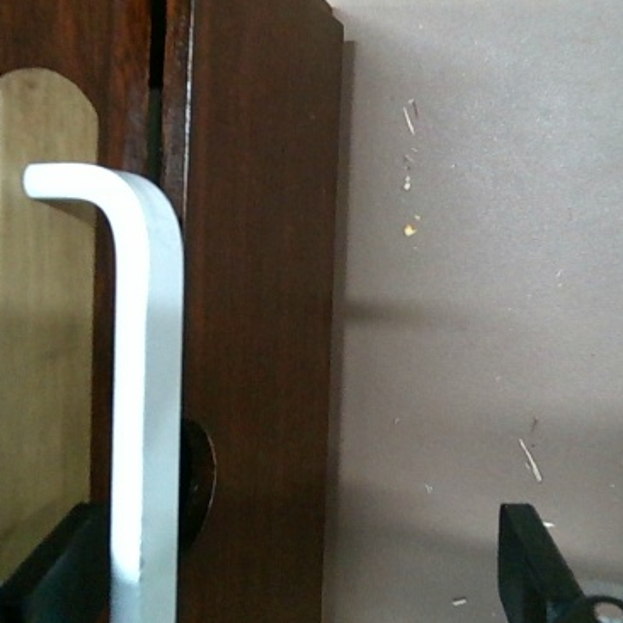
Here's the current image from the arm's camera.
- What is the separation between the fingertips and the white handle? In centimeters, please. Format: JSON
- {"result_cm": 8.7}
